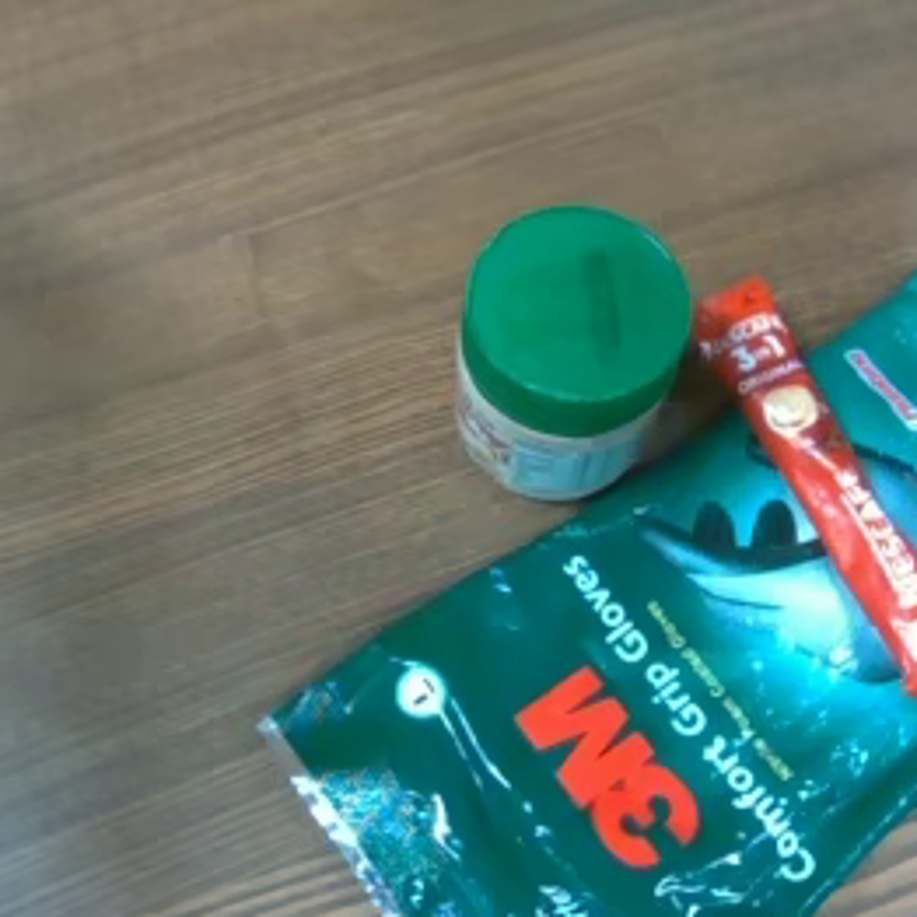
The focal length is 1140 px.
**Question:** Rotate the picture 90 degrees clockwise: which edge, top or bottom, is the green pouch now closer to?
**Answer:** Bottom.

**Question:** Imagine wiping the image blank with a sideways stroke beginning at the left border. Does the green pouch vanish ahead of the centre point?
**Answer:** No.

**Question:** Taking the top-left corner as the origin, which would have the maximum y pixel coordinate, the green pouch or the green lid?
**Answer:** The green pouch.

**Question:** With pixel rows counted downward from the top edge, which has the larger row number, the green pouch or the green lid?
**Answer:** The green pouch.

